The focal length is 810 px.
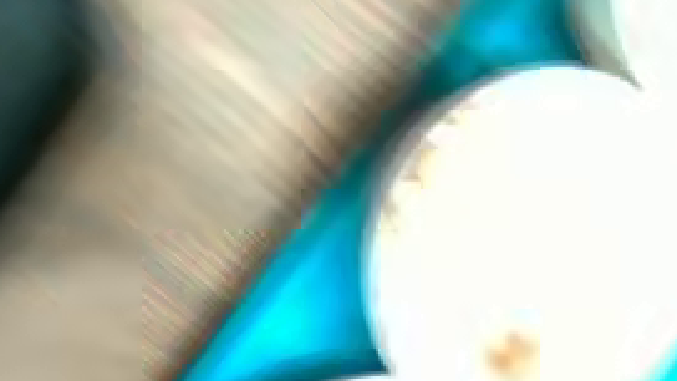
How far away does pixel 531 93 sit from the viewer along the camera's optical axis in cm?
24.9

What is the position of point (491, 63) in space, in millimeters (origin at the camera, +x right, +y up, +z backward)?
(54, 45, -292)

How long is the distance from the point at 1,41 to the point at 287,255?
0.114 m

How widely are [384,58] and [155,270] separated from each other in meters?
0.105

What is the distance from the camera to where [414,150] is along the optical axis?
24.4 centimetres

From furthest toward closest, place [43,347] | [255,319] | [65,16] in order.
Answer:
1. [255,319]
2. [43,347]
3. [65,16]

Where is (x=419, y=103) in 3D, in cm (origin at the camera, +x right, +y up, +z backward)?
(2.8, 3.0, -28.6)

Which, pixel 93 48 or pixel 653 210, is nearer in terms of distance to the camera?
pixel 93 48

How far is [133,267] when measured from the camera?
0.860 ft

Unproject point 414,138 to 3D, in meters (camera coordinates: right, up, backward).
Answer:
(0.023, 0.016, -0.251)

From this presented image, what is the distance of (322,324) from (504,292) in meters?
0.065

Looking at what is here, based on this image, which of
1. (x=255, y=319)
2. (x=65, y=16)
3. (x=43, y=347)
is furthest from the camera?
(x=255, y=319)

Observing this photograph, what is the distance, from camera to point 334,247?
0.936 ft

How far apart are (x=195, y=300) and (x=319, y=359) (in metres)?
0.053

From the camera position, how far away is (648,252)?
0.273m

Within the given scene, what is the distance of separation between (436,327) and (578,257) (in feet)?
0.175

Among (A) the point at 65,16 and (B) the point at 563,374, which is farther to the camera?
(B) the point at 563,374

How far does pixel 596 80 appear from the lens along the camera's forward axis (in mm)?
252

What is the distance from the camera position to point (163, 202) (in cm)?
26.1

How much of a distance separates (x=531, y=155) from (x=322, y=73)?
7.3 centimetres

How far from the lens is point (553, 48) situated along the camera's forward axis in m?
0.300

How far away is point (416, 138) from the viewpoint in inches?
9.76

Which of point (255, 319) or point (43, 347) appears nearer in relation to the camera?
point (43, 347)
